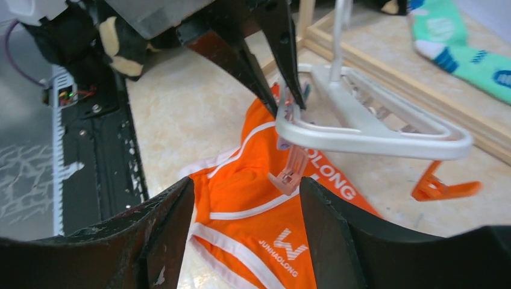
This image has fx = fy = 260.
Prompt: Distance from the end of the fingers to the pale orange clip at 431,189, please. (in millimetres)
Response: 147 mm

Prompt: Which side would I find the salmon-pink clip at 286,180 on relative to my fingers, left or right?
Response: Right

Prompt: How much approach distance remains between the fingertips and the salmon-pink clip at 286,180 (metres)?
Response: 0.035 m

